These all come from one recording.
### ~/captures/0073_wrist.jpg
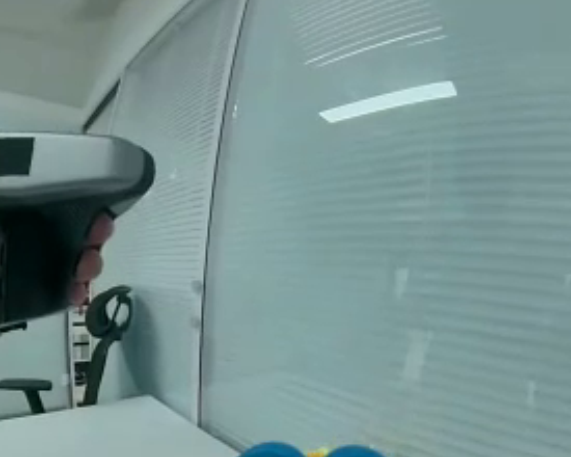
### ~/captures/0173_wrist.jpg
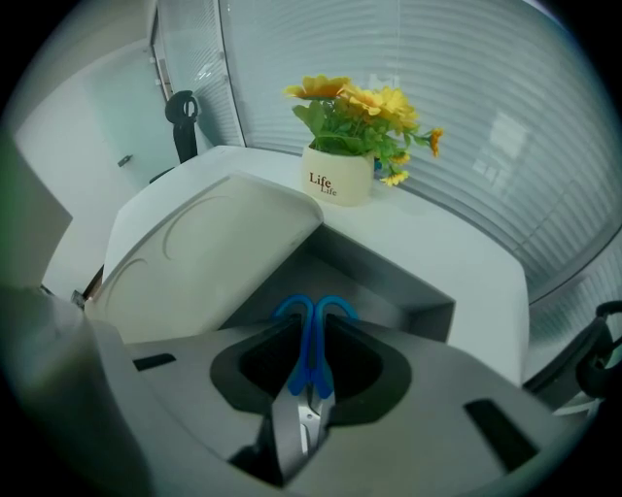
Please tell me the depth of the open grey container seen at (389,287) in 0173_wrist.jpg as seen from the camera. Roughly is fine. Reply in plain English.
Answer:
Measured from the camera, the open grey container seen at (389,287) in 0173_wrist.jpg is 0.11 meters away.
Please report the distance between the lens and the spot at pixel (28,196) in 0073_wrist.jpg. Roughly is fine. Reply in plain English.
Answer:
From the lens, the spot at pixel (28,196) in 0073_wrist.jpg is about 0.12 meters away.
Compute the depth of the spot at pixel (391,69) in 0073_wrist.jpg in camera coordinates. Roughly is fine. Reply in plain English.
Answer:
The camera sees the spot at pixel (391,69) in 0073_wrist.jpg at a depth of 0.57 meters.
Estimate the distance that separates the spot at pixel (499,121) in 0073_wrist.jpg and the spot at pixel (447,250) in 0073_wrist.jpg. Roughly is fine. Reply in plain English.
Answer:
The Euclidean distance from the spot at pixel (499,121) in 0073_wrist.jpg to the spot at pixel (447,250) in 0073_wrist.jpg measures 0.21 meters.
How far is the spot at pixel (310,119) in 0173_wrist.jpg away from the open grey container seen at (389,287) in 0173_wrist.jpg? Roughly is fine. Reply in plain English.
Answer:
A string stretched from the spot at pixel (310,119) in 0173_wrist.jpg to the open grey container seen at (389,287) in 0173_wrist.jpg would measure 0.20 meters.
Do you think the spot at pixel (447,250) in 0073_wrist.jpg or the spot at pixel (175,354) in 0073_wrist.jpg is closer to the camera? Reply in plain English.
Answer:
Looking at the spot at pixel (447,250) in 0073_wrist.jpg and the spot at pixel (175,354) in 0073_wrist.jpg, the camera sits closer to the spot at pixel (447,250) in 0073_wrist.jpg.
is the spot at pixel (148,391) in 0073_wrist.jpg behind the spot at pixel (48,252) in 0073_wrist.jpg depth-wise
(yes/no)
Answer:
Yes.
